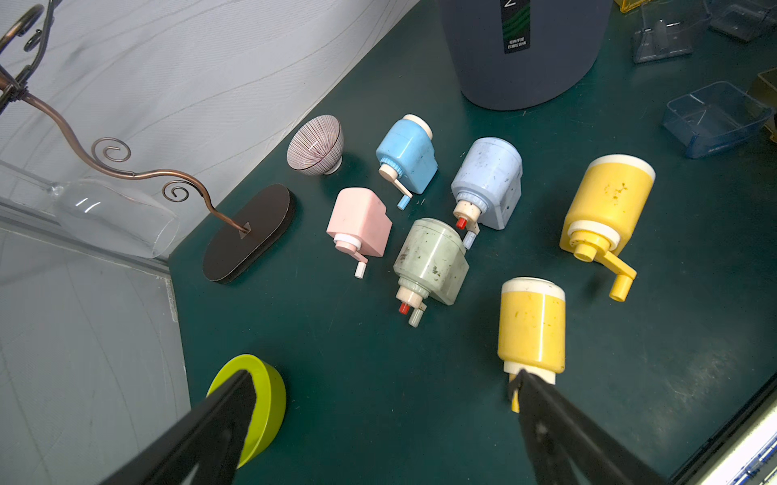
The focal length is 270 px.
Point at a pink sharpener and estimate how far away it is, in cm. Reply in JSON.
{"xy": [360, 223], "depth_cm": 32.5}
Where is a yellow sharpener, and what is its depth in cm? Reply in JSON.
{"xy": [611, 197], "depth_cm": 21.3}
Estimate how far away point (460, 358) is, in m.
0.289
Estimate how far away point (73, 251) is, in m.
0.495
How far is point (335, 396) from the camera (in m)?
0.329
